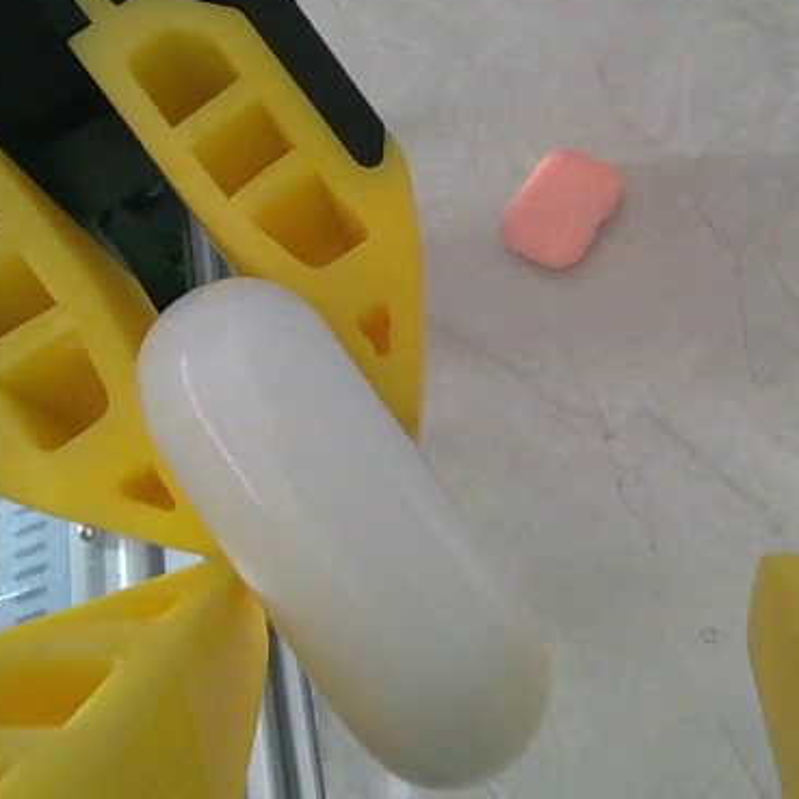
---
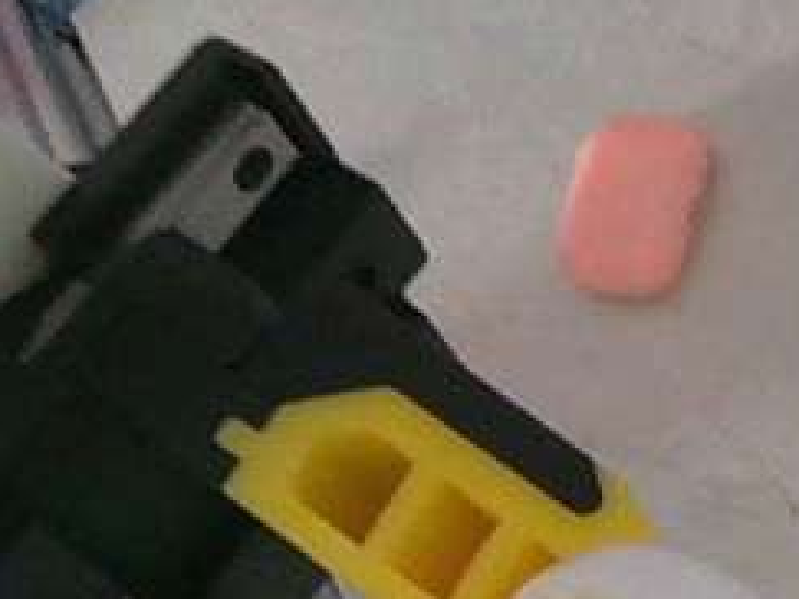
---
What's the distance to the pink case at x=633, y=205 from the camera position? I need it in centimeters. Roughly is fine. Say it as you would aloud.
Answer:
forty-two centimetres
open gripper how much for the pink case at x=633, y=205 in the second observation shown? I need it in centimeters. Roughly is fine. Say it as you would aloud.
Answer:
four centimetres
